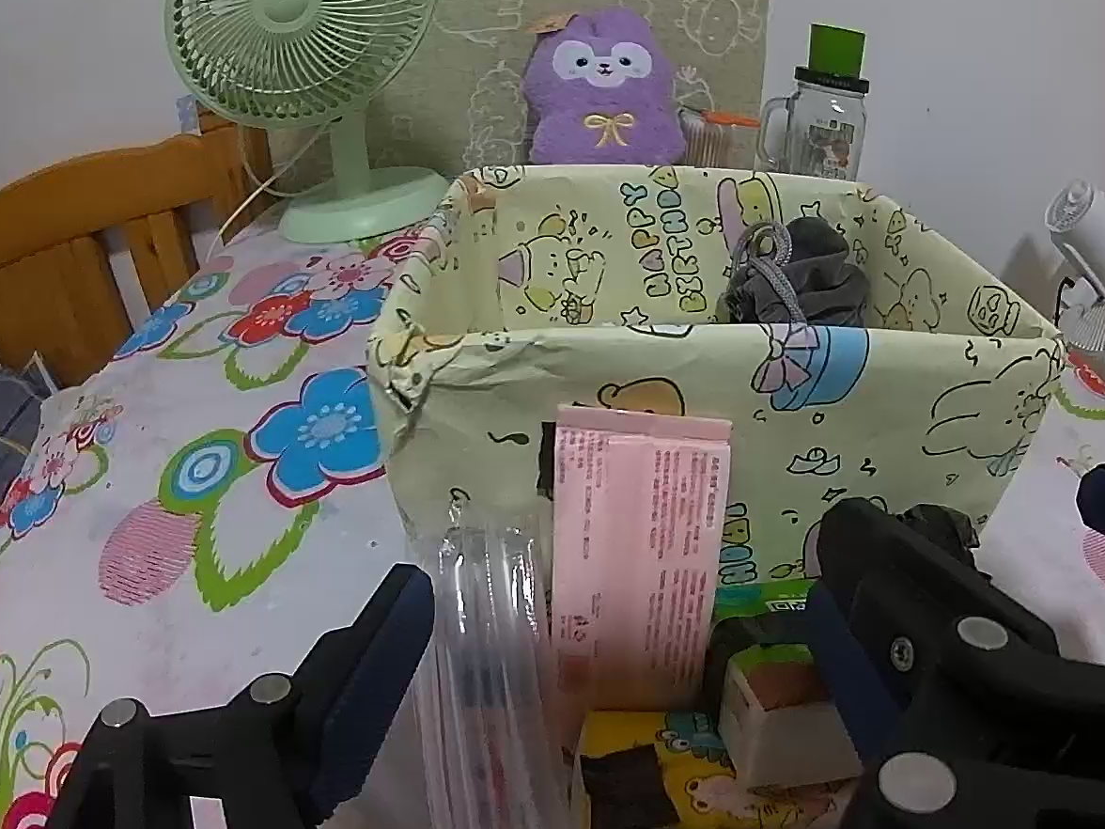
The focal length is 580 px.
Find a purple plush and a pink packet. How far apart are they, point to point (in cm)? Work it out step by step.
Purple plush: at (597, 90), depth: about 45.2 cm
Pink packet: at (638, 490), depth: about 12.8 cm
Offset in the image plane: about 30.6 cm
Depth offset = 45.2 - 12.8 = 32.4 cm
Total distance = sqrt(offset in the image plane^2 + depth offset^2) = sqrt(30.6^2 + 32.4^2) = 44.6 cm
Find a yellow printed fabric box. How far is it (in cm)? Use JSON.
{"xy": [550, 286], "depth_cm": 26.3}
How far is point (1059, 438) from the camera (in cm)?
25.8
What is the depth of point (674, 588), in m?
0.132
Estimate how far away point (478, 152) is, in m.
0.579
